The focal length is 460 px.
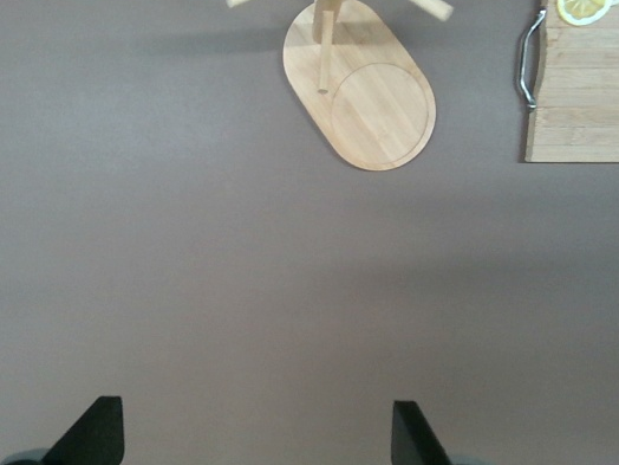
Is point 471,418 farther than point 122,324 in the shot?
Yes

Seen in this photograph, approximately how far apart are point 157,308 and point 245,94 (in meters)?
0.303

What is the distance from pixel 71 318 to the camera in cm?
60.5

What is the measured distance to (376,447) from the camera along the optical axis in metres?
0.656

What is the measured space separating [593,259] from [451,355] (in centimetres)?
22.5

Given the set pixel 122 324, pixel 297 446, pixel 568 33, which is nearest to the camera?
pixel 568 33

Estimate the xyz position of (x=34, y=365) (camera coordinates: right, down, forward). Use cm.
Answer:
(-38.6, 18.6, 61.4)

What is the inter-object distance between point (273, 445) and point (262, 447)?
1.6cm

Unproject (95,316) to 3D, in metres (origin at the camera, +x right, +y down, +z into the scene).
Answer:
(-0.293, 0.115, 0.606)

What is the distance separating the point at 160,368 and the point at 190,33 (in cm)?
43.9

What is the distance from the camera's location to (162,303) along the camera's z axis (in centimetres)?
60.7

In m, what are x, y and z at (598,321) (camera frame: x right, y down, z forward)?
(0.394, 0.122, 0.636)

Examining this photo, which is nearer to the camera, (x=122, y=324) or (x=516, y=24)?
(x=516, y=24)

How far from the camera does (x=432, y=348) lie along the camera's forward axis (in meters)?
0.633

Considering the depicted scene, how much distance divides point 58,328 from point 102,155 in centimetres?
24.6

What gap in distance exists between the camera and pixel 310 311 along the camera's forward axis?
61.8cm

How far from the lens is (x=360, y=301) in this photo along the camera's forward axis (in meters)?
0.618

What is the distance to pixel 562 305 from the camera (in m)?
0.630

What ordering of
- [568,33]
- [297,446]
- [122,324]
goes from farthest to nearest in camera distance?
[297,446], [122,324], [568,33]

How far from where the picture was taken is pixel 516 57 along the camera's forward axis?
574 millimetres

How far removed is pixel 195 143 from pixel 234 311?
0.226 meters

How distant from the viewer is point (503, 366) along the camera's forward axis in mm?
642

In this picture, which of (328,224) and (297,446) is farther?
(297,446)
